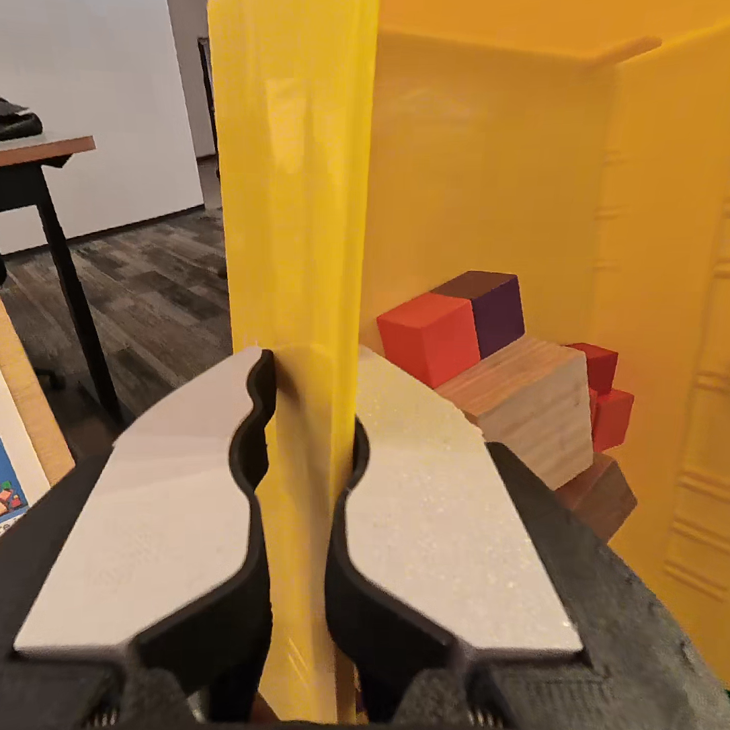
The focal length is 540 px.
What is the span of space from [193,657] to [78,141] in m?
1.513

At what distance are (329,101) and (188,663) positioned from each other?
3.44 inches

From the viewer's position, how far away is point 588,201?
24.8 centimetres

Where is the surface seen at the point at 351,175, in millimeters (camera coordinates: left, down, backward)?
(3, -30, -89)

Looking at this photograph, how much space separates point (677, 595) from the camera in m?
0.254

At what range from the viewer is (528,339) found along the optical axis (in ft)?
0.683

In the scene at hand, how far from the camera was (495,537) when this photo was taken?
0.078 metres

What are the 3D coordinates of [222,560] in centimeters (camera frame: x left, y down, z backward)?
(2.0, 2.7, -7.0)

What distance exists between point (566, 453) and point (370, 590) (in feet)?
0.490

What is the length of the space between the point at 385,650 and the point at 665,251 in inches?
8.91

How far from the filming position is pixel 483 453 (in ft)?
0.308

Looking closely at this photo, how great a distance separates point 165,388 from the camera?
81.78 inches

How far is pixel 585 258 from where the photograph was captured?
0.837 feet

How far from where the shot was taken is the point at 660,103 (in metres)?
0.233

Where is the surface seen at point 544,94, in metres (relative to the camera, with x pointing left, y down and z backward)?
(-0.065, -0.101, -0.221)

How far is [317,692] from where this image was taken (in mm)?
125
